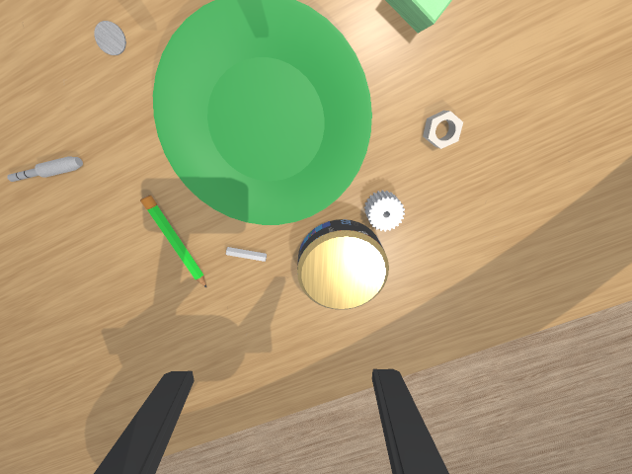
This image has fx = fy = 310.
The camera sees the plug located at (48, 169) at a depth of 25.9 cm.
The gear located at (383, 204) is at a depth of 26.9 cm.
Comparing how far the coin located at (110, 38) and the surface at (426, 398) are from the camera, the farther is the surface at (426, 398).
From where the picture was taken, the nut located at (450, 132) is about 25.9 cm away.
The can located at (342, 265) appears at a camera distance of 27.7 cm.
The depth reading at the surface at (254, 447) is 168.9 cm.
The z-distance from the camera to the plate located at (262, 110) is 25.1 cm.
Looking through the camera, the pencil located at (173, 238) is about 29.0 cm away.
